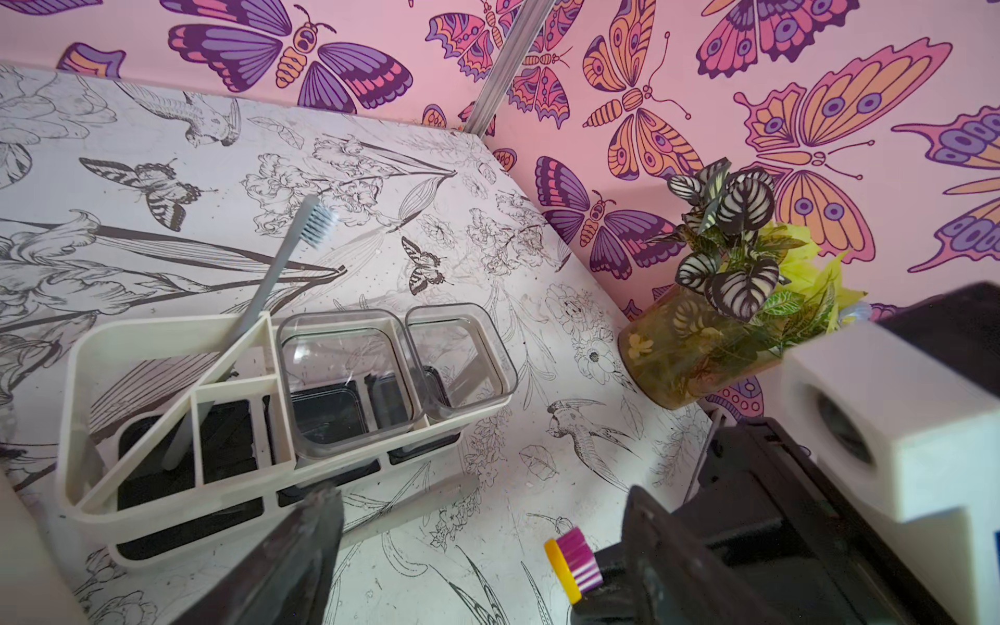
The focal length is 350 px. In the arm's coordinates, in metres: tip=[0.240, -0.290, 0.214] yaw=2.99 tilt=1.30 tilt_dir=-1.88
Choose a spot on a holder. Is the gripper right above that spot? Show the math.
Holder: at (161, 336)
Spot straight below the gripper: (322, 606)
Gap right in the image ≈ -0.122 m
Gap up in the image ≈ 0.078 m
Image right, in the arm's axes = (cos(yaw), sin(yaw)) = (cos(2.99), sin(2.99)) = (-0.989, 0.151)
Image up, in the arm's axes = (-sin(yaw), cos(yaw)) = (-0.151, -0.989)
Move = gap right × image right + gap up × image up = -0.122 × (-0.989, 0.151) + 0.078 × (-0.151, -0.989) = (0.109, -0.096) m
New position = tip + move = (0.240, -0.290) + (0.109, -0.096) = (0.349, -0.386) m
Distance to move = √(0.109² + (-0.096)²) = 0.145 m
Lined up (within 0.02 m)? 0.145 ≥ 0.02, so no
